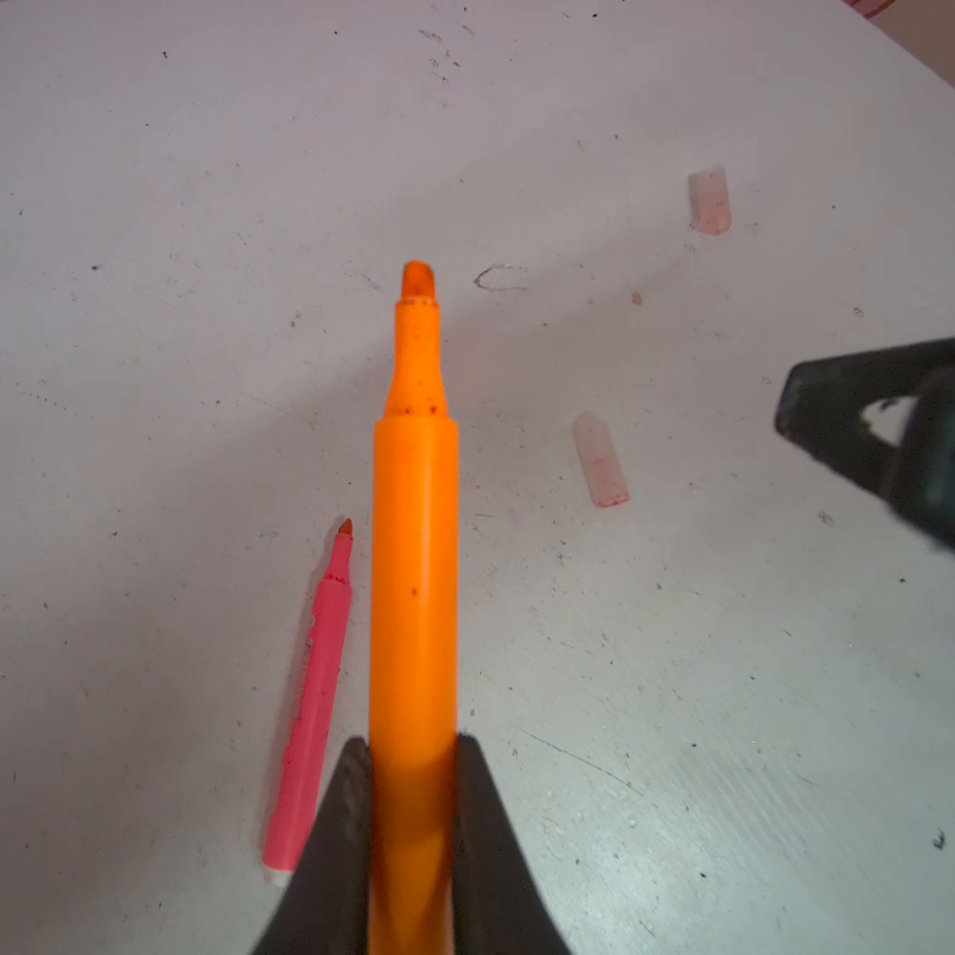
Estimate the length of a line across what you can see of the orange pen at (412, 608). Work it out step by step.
Actual size: about 1.4 cm
Endpoints: (371, 608), (456, 609)
Size in pixels = sqrt((456 - 371)^2 + (609 - 608)^2) = 85 px
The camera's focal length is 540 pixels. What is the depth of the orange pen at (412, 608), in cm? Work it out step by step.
Distance from the camera = focal length * actual size / size in pixels = 540 * 1.4 / 85 = 8.9 cm
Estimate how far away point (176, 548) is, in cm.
23.0
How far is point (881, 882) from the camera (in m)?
0.203
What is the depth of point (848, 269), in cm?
30.8
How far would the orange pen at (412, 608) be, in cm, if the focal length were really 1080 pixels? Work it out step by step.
Distance from the camera = focal length * actual size / size in pixels = 1080 * 1.4 / 85 = 17.8 cm
